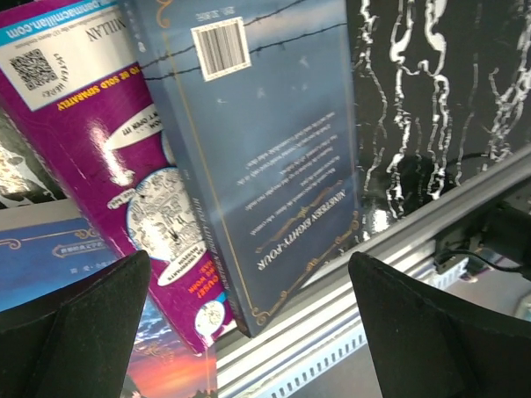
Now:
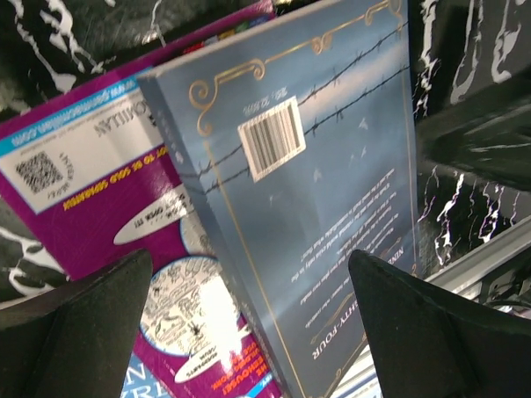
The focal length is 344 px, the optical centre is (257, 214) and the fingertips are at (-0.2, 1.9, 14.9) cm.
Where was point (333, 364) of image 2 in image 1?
[279, 284]
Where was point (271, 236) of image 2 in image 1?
[219, 136]
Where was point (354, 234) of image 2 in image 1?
[297, 160]
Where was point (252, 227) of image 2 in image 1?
[203, 123]
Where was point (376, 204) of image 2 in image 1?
[317, 140]
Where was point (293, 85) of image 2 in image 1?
[239, 7]
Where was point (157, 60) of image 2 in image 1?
out of view
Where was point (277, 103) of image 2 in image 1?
[225, 18]
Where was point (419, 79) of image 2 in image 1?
[360, 32]
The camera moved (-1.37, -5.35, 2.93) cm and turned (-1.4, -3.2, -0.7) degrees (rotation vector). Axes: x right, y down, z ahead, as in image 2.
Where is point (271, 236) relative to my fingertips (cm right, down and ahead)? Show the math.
In image 1: (219, 136)
Lens distortion: small
With the camera's turn undone = (219, 136) rotated by (1.4, 3.2, 0.7) degrees = (239, 127)
Parallax in y = 127 - 236 = -109 px
Pixels from centre = 127 - 214 = -87 px
Depth = (focal length * move down - pixels from centre * move ahead) / parallax = (344 * (-5.35) - (-87) * 2.93) / (-109) = (-1840.4 - (-254.91)) / (-109) = -1585.49 / (-109) = 14.5 cm
Right of the camera = (x - centre x) * depth / focal length = (271 - 257) * 14.5 / 344 = 0.6 cm
Down from the camera = (y - centre y) * depth / focal length = (236 - 214) * 14.5 / 344 = 0.9 cm
Offset = (right, down, depth) - fingertips = (0.6, 0.9, 14.5) - (-0.2, 1.9, 14.9) = (0.8, -1.0, -0.4) cm
Between the fingers? yes
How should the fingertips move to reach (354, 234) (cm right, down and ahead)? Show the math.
In image 1: (297, 160)
Lens distortion: small
With the camera's turn undone = (297, 160) rotated by (1.4, 3.2, 0.7) degrees = (318, 151)
Parallax in y = 151 - 234 = -83 px
Pixels from centre = 151 - 214 = -63 px
Depth = (focal length * move down - pixels from centre * move ahead) / parallax = (344 * (-5.35) - (-63) * 2.93) / (-83) = (-1840.4 - (-184.59)) / (-83) = -1655.81 / (-83) = 19.9 cm
Right of the camera = (x - centre x) * depth / focal length = (354 - 257) * 19.9 / 344 = 5.6 cm
Down from the camera = (y - centre y) * depth / focal length = (234 - 214) * 19.9 / 344 = 1.2 cm
Offset = (right, down, depth) - fingertips = (5.6, 1.2, 19.9) - (-0.2, 1.9, 14.9) = (5.8, -0.7, 5.0) cm
Between the fingers? no
